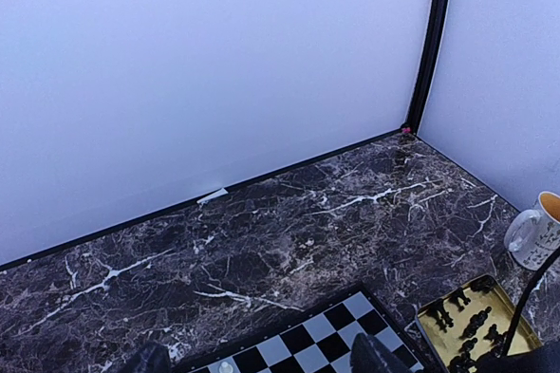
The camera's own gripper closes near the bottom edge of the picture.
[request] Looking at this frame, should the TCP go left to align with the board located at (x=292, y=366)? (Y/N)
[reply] N.
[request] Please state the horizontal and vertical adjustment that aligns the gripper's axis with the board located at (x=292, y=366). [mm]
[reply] Go 41 mm right and 242 mm down.
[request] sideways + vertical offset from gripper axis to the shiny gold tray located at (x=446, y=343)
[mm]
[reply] Go 257 mm right and 253 mm down.
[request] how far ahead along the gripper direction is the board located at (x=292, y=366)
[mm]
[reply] That'd be 157 mm.
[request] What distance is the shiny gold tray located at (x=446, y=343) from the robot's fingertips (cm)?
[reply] I'd put it at 40.0 cm.
